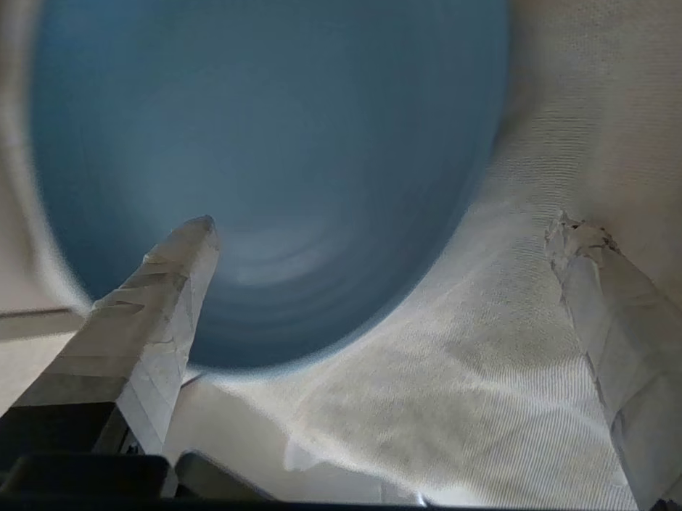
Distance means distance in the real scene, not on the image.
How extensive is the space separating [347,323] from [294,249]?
0.03 m

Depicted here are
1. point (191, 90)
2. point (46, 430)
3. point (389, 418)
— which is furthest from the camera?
point (191, 90)

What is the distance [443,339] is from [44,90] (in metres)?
0.19

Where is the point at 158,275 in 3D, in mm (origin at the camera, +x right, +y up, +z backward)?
(-40, -4, -103)

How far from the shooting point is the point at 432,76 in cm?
13.1

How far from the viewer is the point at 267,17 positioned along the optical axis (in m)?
0.17

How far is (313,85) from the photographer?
162mm

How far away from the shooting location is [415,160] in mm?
138

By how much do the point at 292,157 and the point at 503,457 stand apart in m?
0.12

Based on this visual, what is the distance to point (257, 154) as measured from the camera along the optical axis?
17.7 centimetres

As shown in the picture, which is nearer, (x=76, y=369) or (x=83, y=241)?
(x=76, y=369)

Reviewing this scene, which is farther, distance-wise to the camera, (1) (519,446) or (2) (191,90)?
(2) (191,90)

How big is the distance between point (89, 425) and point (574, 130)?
0.12 metres

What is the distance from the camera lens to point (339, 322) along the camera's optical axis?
15.2 centimetres

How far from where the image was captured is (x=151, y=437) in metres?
0.09

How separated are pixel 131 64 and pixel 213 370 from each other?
0.14 metres

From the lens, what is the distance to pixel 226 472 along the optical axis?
489 mm

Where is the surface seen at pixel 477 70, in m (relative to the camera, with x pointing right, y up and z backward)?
(0.035, 0.048, -0.120)

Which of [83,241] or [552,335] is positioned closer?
[552,335]

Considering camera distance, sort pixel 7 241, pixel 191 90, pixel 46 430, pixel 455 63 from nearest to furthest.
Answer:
pixel 46 430, pixel 455 63, pixel 191 90, pixel 7 241

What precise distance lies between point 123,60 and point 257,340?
0.13 metres

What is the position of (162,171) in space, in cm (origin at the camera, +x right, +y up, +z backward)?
(-7.6, 3.6, -20.1)

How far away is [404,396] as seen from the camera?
0.528 ft
